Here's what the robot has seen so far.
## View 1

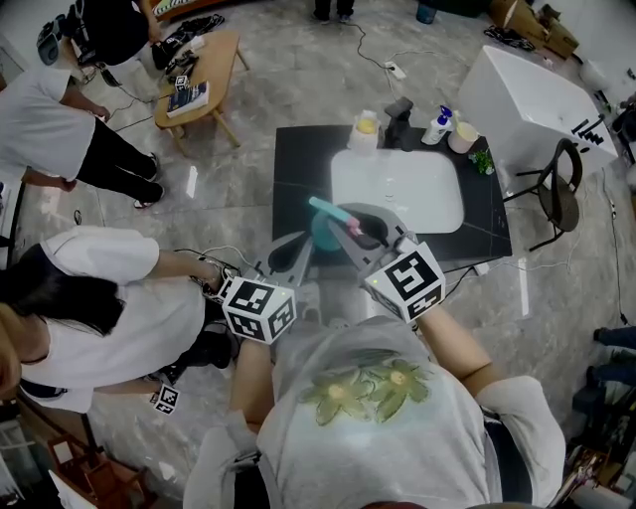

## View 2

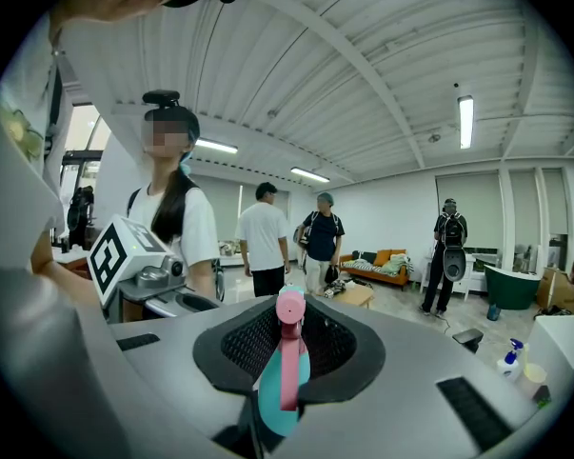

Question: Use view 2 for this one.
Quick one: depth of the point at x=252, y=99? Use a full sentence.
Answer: The distance from the camera to the point at x=252, y=99 is 1.44 m.

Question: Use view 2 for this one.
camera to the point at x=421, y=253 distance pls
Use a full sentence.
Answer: From the lens, the point at x=421, y=253 is about 2.41 m away.

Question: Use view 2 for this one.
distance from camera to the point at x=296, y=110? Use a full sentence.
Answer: Along the camera's viewing axis, the point at x=296, y=110 is 1.63 m out.

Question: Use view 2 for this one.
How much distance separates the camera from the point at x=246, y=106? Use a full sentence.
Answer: The distance between the camera and the point at x=246, y=106 comes out to 1.56 m.

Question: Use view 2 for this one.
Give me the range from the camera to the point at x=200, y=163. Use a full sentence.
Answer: The depth of the point at x=200, y=163 is 3.21 m.

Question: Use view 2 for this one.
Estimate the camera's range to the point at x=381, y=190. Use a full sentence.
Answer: Seen from the camera, the point at x=381, y=190 lies at a depth of 3.25 m.

